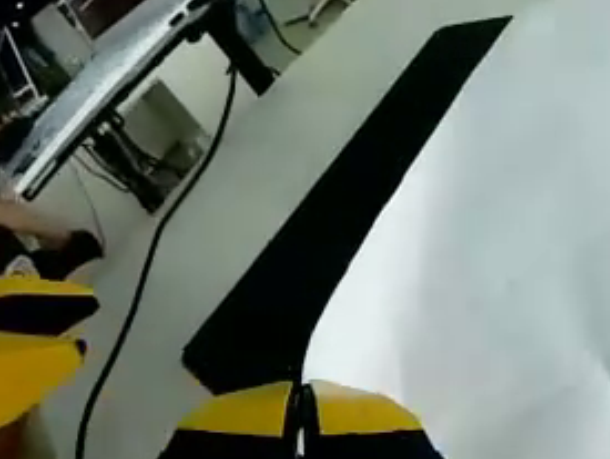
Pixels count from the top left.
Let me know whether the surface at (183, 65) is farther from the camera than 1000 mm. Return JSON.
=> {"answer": true}
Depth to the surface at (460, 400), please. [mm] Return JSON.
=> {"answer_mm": 148}
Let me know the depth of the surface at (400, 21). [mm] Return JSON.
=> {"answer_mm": 420}
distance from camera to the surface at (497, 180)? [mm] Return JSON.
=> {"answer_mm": 200}
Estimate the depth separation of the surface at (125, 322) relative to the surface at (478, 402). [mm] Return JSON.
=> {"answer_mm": 184}
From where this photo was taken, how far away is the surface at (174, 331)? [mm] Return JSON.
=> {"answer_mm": 282}
